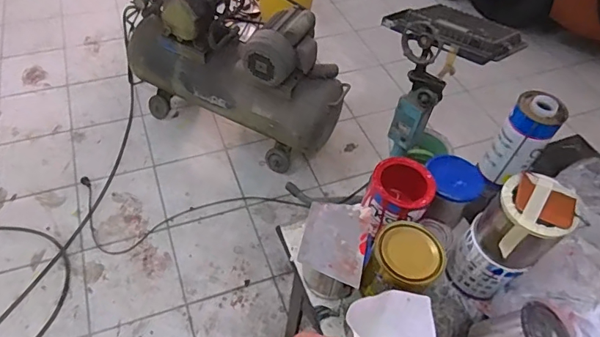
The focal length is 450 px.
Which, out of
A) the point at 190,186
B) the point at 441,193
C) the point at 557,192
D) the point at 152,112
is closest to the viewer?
the point at 557,192

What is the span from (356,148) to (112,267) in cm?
110.5

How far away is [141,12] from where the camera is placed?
176.8cm

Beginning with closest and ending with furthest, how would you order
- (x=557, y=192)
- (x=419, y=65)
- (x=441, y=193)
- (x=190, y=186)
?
(x=557, y=192) → (x=441, y=193) → (x=419, y=65) → (x=190, y=186)

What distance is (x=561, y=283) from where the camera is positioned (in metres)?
0.662

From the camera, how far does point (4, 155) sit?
1.840 metres

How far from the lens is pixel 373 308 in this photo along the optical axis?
0.662m

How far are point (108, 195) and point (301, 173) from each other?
2.547 feet

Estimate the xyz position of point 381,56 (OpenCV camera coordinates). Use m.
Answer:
(0.422, -0.595, 2.397)

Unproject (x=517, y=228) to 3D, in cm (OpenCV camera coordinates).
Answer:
(29.1, 8.1, 63.2)

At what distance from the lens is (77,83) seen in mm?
2202

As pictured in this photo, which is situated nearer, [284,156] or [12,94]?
[284,156]

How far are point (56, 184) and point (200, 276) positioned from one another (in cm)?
72.6

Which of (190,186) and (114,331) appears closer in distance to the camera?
(114,331)

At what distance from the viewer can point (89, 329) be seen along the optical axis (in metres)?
1.408

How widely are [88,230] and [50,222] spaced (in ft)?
0.513

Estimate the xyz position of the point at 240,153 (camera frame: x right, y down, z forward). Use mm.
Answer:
(-259, -66, 1936)

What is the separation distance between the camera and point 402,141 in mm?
1160

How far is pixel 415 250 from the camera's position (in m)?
0.683

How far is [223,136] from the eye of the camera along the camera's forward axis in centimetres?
197.8

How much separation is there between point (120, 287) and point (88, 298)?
107 mm

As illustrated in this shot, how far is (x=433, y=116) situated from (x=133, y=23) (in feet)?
4.638

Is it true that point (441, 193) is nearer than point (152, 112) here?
Yes
